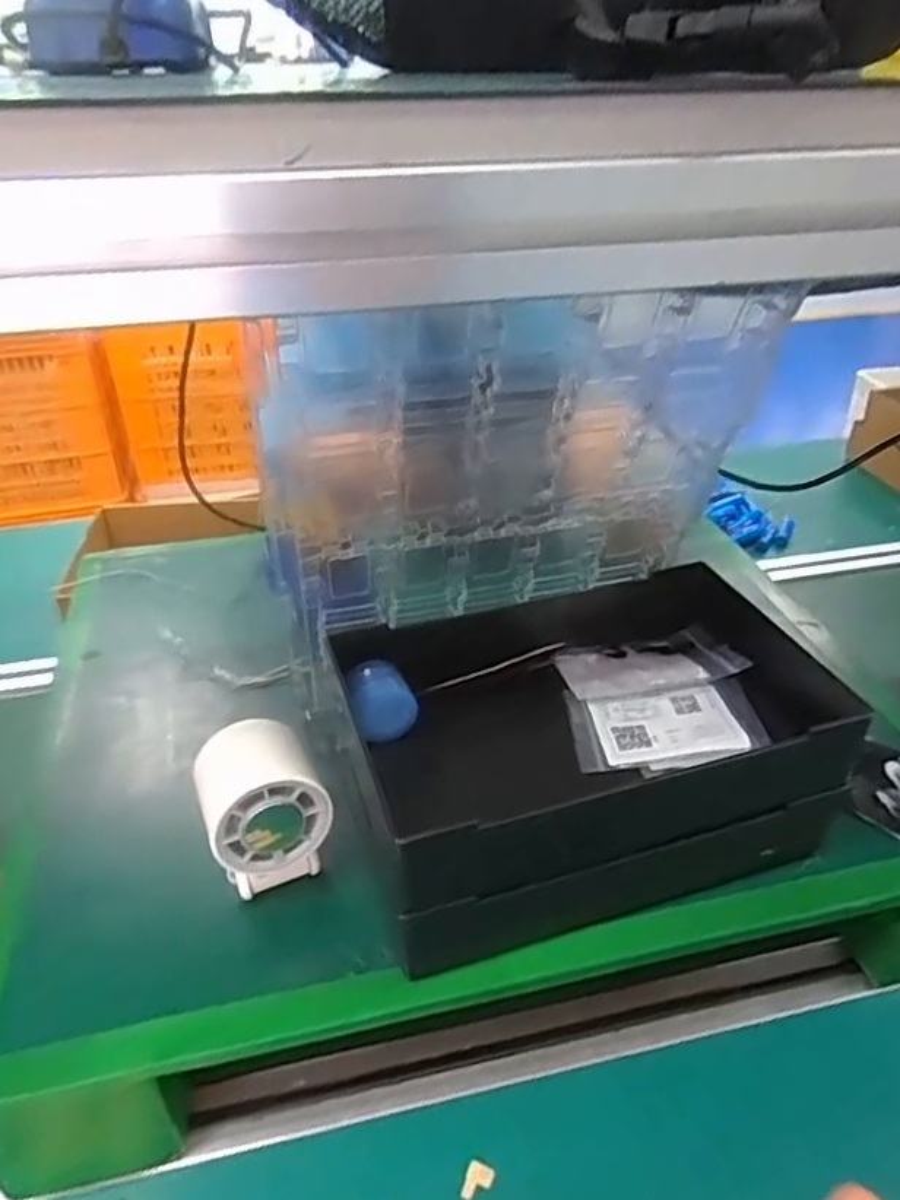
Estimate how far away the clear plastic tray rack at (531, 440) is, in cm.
44.7
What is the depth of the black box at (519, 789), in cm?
49.7
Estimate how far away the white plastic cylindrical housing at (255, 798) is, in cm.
44.6
